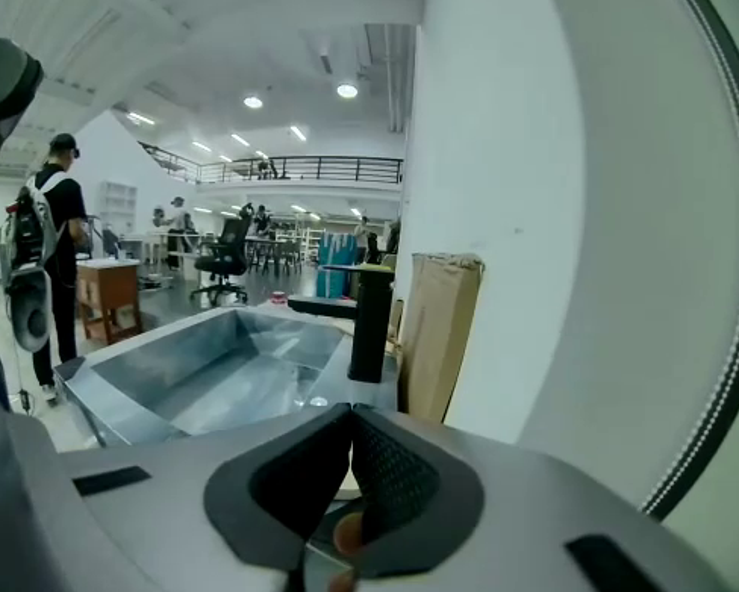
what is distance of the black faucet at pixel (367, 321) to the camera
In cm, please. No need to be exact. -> 33 cm
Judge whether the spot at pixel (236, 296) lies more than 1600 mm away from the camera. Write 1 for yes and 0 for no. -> 1
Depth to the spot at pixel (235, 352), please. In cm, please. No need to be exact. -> 59 cm
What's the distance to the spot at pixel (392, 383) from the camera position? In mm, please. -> 351 mm
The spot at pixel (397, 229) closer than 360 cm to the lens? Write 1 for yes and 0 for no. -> 0
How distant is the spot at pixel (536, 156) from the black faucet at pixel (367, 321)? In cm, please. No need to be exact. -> 27 cm
